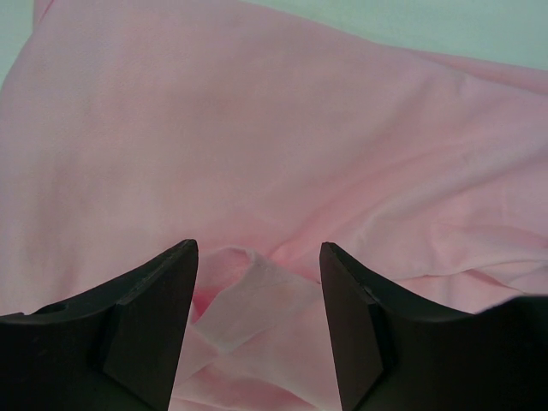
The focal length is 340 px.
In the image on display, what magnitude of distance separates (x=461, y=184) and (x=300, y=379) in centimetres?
17.2

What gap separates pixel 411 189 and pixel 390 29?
111mm

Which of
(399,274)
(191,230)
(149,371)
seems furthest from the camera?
(399,274)

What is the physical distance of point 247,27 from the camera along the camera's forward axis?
0.693 feet

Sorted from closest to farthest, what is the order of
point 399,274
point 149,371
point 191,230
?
1. point 149,371
2. point 191,230
3. point 399,274

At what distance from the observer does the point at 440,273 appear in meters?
0.232

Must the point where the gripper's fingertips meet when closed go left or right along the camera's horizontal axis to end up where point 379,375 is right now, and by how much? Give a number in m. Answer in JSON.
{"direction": "right", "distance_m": 0.028}

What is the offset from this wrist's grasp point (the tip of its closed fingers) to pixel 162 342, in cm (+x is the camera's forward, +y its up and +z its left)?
(-4.4, -2.5, 2.9)

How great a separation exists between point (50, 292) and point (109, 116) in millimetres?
107

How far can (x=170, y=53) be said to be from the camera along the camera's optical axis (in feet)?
0.667

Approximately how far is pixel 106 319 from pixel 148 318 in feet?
0.081

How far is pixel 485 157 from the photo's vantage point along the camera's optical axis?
23.3 centimetres

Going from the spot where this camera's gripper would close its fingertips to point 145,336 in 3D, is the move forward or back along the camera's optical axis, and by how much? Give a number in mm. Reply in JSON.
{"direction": "back", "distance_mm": 59}

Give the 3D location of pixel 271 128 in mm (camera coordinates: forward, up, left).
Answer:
(213, 53, -1)

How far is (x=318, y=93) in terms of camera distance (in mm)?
218

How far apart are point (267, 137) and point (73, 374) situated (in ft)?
0.570

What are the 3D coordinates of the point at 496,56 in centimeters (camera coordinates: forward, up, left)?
(24.3, 11.3, -16.6)

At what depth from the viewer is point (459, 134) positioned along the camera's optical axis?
0.231 meters

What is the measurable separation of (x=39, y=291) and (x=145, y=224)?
70 millimetres

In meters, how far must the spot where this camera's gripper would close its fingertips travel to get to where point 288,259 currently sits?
0.066

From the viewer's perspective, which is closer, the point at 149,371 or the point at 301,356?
the point at 149,371

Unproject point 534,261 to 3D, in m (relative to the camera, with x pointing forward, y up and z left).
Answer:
(0.250, -0.038, -0.200)

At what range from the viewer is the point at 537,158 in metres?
0.241

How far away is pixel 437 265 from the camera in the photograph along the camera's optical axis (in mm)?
232

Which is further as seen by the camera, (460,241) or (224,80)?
(460,241)

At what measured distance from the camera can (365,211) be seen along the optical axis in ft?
0.733
